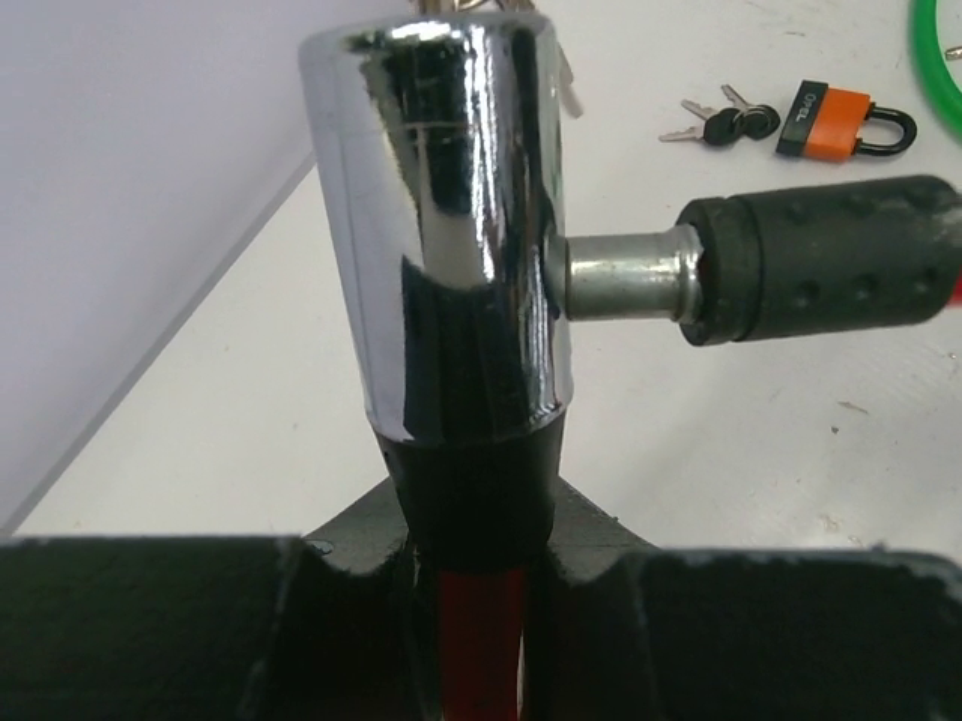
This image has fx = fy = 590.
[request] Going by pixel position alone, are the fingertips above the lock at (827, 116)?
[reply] no
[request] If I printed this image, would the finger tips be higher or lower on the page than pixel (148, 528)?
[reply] higher
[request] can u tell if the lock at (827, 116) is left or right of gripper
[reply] right
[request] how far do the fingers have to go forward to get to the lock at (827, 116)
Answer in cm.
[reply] 27.2
